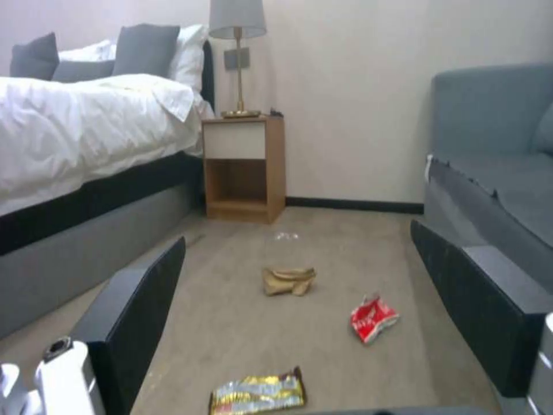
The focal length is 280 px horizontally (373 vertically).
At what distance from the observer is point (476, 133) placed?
1.314m

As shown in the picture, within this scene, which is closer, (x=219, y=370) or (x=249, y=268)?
(x=219, y=370)

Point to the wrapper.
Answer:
(257,393)

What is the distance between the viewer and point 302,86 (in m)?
1.727

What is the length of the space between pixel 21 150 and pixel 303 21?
141.7 cm

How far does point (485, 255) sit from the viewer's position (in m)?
0.095

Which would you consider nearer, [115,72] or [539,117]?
[539,117]

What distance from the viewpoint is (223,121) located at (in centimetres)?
154.8

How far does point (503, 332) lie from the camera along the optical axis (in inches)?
3.15

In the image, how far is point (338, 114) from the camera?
1.687 metres

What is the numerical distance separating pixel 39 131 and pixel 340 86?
1.399 m

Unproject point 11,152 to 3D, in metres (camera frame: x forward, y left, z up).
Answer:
(0.759, 0.716, 0.105)

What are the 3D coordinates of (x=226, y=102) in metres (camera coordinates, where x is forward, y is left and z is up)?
(1.889, 0.336, 0.507)

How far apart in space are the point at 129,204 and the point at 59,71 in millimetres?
1079

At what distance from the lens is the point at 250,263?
46.79 inches

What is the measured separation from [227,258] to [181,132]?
55.2 cm

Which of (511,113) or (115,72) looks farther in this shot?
(115,72)

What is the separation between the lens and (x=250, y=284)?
1.041 meters
